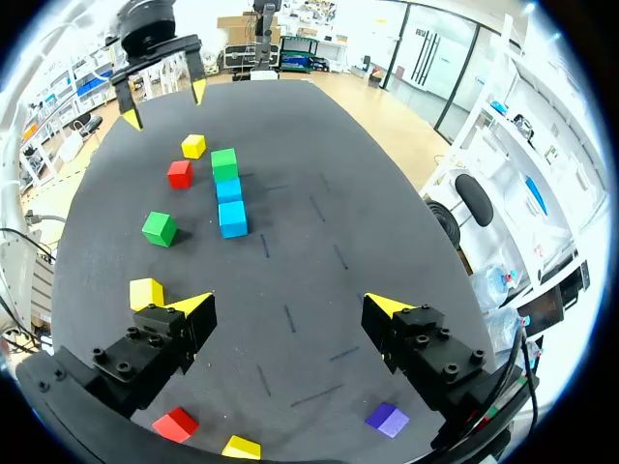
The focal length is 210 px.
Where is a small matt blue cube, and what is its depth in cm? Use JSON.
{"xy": [233, 221], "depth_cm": 21.6}
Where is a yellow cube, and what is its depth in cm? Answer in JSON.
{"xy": [145, 290], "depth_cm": 15.5}
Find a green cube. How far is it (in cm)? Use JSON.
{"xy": [160, 226], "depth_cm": 19.8}
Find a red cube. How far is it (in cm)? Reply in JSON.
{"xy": [181, 171], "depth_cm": 24.9}
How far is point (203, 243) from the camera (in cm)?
22.8
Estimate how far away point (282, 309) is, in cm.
19.9
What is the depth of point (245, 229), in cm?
23.0
